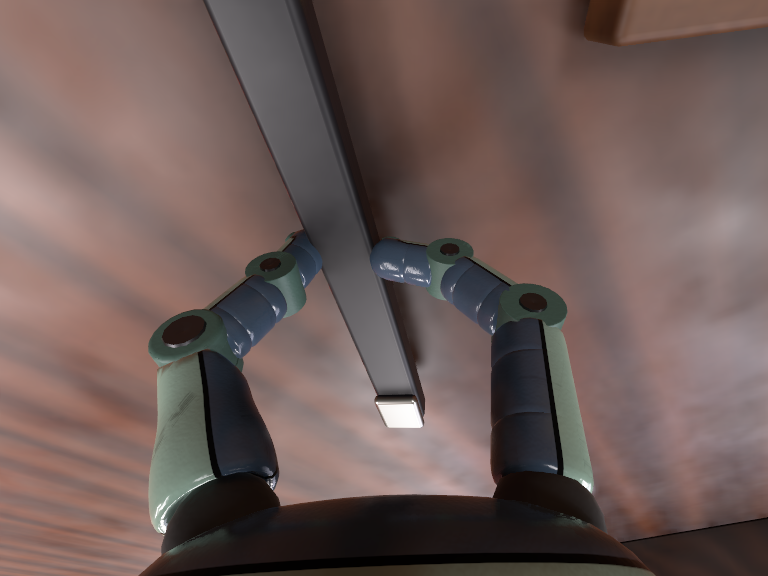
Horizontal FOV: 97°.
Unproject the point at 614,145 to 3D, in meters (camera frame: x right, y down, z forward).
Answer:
(0.057, -0.035, 0.084)

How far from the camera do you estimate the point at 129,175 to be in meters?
0.088

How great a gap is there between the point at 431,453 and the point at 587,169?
166 mm

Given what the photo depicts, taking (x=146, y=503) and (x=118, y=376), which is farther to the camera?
(x=146, y=503)

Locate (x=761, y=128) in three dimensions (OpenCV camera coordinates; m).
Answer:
(0.091, -0.039, 0.082)

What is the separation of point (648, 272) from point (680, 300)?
2.2 centimetres

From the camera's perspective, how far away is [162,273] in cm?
10.8

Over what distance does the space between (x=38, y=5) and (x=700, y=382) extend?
0.245 meters

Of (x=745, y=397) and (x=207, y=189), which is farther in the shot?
(x=745, y=397)

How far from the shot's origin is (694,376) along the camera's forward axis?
149 millimetres

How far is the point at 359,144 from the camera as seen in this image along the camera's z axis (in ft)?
0.274

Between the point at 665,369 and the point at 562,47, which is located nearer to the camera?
the point at 562,47

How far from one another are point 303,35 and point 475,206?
58mm

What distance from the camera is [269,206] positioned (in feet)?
0.308

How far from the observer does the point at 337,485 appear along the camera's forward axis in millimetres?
223

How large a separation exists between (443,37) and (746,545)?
43.6 centimetres

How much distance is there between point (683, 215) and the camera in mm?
97

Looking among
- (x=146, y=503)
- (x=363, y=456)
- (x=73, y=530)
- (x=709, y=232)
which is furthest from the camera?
(x=73, y=530)

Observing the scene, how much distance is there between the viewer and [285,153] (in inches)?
2.75

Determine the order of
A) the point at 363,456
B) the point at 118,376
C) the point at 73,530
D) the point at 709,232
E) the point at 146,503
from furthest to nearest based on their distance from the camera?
the point at 73,530 > the point at 146,503 > the point at 363,456 > the point at 118,376 > the point at 709,232

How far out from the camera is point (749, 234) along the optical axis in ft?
0.335

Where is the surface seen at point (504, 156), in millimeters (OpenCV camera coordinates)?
(30, -33, 86)

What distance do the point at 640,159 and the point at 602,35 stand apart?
3.7 cm
